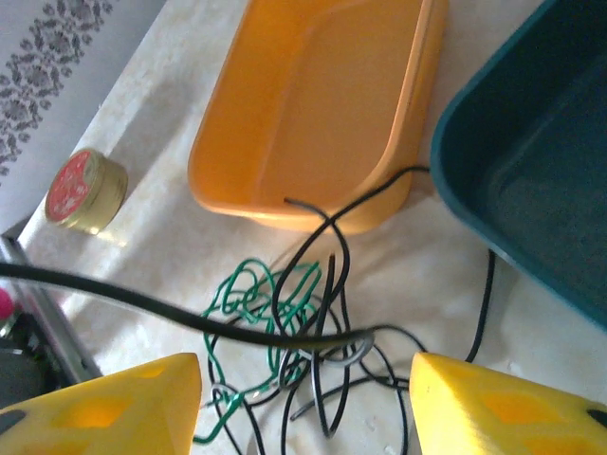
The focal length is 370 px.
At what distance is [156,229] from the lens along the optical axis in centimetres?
38.1

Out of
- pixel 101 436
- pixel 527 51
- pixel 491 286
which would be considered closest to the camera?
pixel 101 436

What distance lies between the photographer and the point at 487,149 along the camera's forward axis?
8.31 inches

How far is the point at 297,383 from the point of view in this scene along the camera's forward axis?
0.24 metres

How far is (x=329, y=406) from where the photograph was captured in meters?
0.23

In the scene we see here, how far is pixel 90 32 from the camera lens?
0.57 m

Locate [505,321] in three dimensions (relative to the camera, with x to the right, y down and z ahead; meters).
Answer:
(0.108, 0.048, 0.197)

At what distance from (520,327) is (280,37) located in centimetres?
30.1

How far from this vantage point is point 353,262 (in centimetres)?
25.5

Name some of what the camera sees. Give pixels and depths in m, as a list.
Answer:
- orange tray (314,95): 0.324 m

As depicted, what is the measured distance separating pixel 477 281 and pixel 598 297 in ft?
0.18

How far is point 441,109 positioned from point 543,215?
10.2 cm

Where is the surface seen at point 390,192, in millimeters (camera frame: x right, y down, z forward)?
(51, -23, 219)

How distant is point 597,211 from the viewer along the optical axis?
0.623 feet

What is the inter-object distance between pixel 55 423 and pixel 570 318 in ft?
0.70

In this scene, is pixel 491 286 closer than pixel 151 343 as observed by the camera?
Yes

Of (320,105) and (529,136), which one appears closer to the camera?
(529,136)

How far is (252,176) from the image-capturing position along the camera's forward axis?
31.8 centimetres
